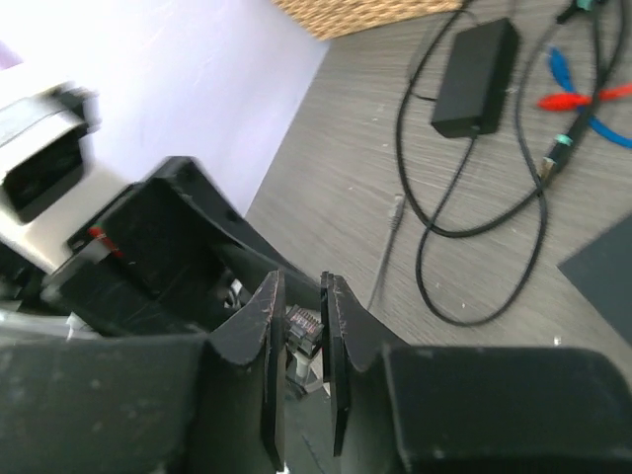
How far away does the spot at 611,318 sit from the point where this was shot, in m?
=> Depth: 0.237 metres.
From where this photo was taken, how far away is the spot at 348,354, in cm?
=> The camera is 7.4 centimetres from the spot at 348,354.
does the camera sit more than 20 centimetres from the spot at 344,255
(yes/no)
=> yes
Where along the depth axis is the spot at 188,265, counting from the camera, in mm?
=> It's 215 millimetres away.
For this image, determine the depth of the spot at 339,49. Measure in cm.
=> It's 66.8 centimetres away.
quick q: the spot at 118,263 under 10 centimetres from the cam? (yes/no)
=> no
